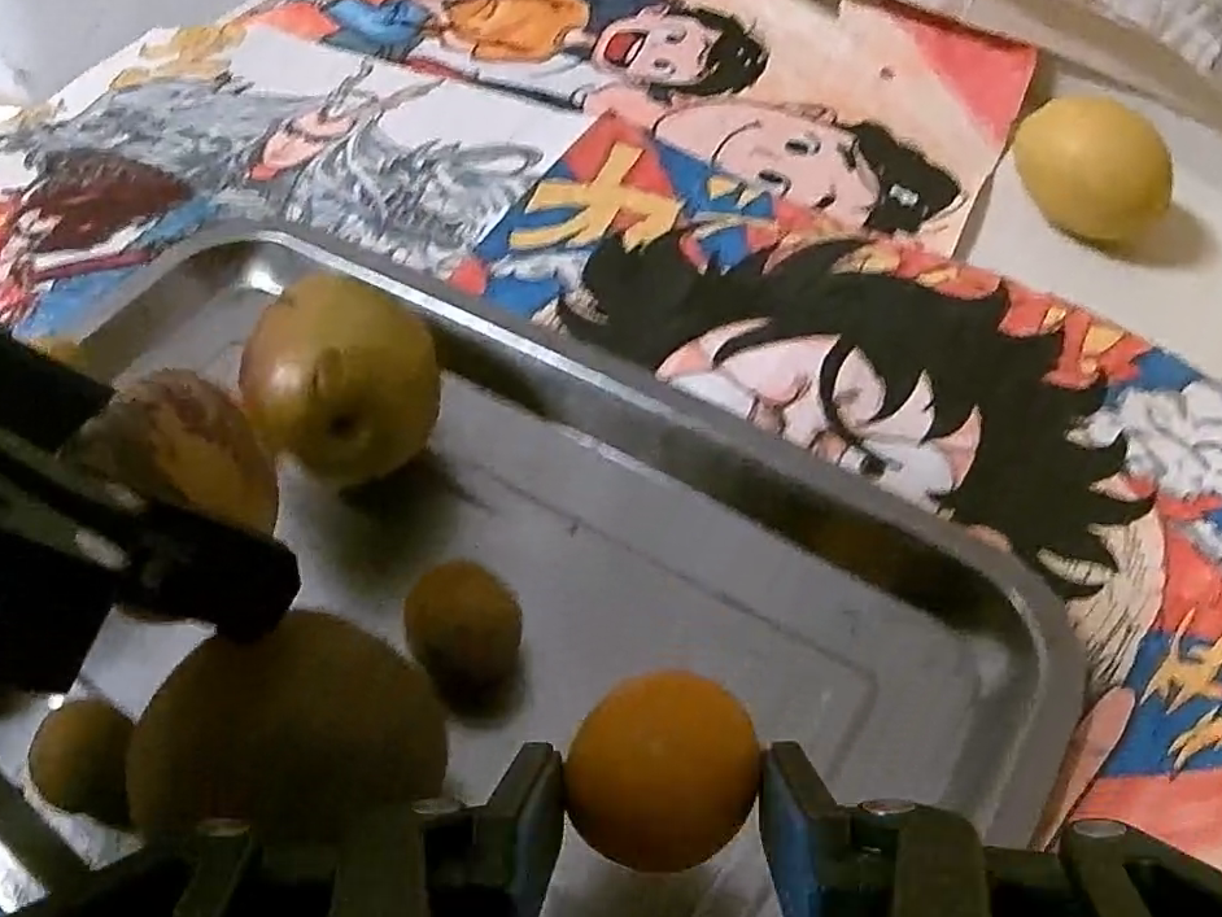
Give me the width of the small orange, please.
(A) 0.013 m
(B) 0.003 m
(C) 0.006 m
(D) 0.029 m
Answer:
D
